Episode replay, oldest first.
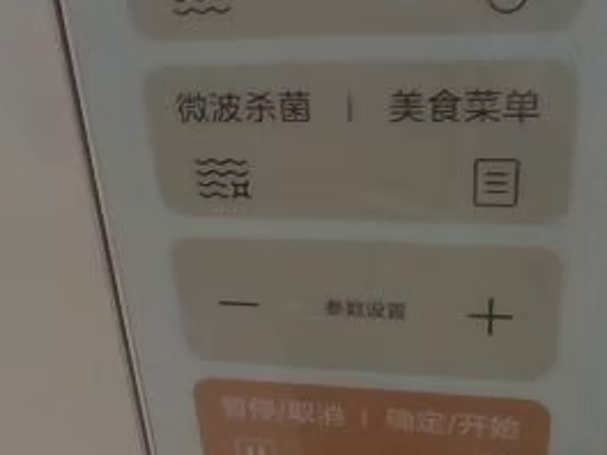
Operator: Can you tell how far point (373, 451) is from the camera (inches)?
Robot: 5.9
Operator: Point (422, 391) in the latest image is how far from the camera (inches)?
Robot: 5.6
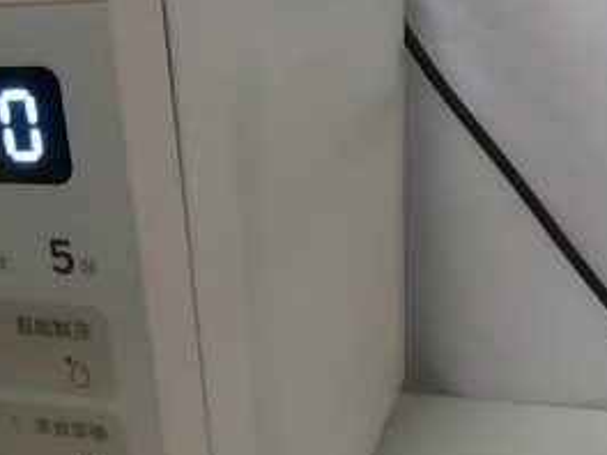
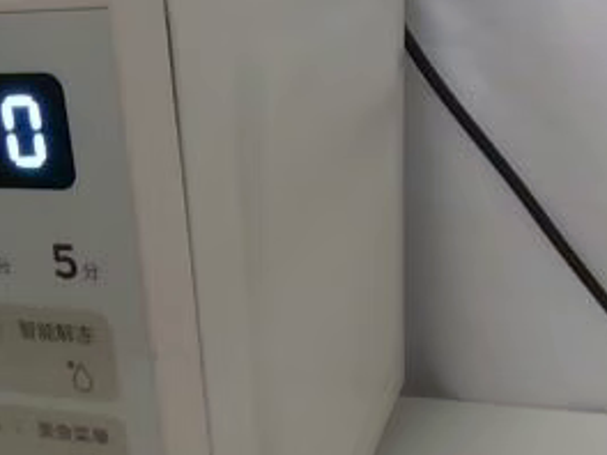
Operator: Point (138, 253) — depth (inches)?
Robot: 7.5
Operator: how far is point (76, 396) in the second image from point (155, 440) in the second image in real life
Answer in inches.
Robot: 0.8
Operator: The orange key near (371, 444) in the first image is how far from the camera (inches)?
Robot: 5.9
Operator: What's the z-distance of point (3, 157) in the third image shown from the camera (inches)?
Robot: 7.6
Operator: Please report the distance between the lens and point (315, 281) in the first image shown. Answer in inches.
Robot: 5.5
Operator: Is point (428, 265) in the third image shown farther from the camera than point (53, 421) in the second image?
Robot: Yes.
